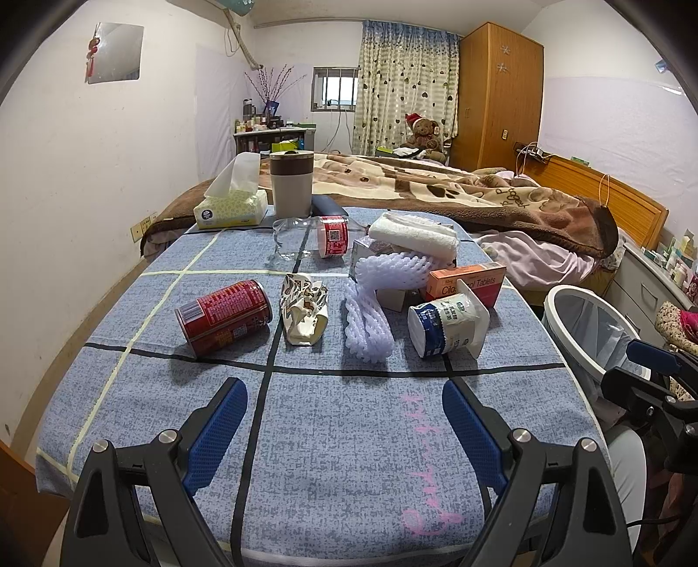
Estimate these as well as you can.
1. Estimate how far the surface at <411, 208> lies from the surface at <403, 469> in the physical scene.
63.5 centimeters
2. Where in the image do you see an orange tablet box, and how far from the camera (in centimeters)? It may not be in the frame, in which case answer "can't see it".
<486, 281>, 27.3 centimeters
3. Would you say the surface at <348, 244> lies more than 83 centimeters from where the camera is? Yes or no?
no
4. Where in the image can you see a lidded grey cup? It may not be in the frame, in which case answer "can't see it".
<292, 183>
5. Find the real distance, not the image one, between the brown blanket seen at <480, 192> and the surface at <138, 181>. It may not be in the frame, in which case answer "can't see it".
176.3 centimeters
